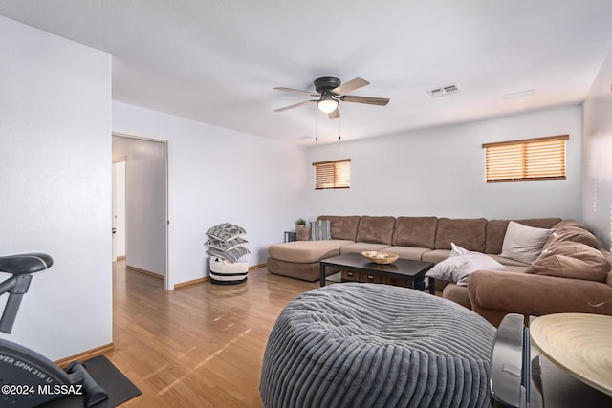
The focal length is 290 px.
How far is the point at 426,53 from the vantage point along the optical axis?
94.0 inches

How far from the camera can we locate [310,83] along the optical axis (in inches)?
117

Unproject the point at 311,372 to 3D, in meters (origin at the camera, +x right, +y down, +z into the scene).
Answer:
(0.02, 0.61, 1.06)

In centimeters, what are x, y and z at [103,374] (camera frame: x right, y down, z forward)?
(-141, 118, 203)

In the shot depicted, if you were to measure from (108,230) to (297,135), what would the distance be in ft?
11.8

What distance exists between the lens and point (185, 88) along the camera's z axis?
10.2ft

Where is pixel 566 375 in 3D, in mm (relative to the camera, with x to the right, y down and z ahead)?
(556, 367, 624)

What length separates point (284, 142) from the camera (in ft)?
19.4

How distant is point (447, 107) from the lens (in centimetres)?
379

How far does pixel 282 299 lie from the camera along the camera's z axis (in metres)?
3.57

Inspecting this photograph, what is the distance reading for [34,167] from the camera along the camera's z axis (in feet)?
6.63

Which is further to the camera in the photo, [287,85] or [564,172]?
[564,172]

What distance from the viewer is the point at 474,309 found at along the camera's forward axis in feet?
7.19

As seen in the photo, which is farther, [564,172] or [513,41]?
[564,172]

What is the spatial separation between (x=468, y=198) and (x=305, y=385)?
4453 millimetres

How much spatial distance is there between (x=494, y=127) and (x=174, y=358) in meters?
4.91

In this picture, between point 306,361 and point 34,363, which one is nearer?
point 306,361

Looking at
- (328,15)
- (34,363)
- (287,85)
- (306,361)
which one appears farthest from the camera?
(287,85)

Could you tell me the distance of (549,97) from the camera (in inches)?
137

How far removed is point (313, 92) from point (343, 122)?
145 cm

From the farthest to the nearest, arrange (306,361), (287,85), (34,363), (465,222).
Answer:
(465,222), (287,85), (34,363), (306,361)

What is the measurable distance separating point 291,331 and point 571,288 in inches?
71.9

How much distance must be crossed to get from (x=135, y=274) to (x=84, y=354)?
9.44 ft
